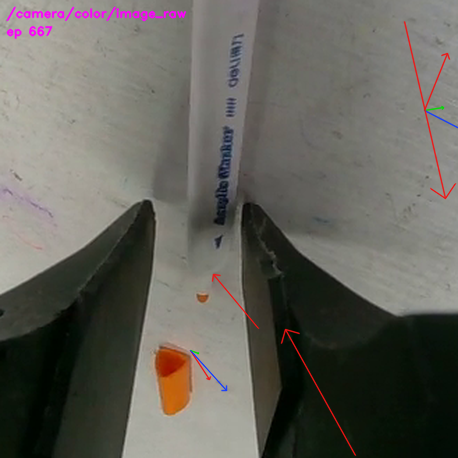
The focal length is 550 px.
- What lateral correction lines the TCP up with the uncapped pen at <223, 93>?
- Right by 0.7 centimetres
